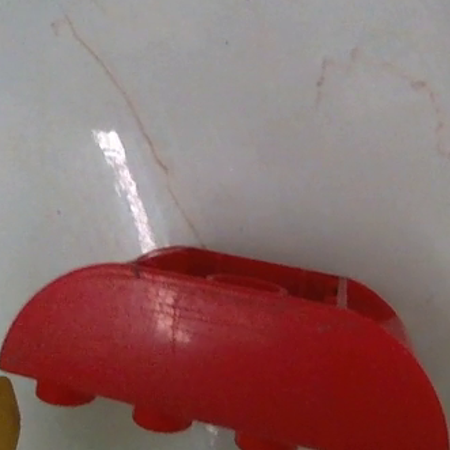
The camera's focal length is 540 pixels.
- left-right and up-down from the gripper's centerline to the loose red brick: 4 mm to the left, then 24 mm up
- distance camera to the loose red brick: 69 mm
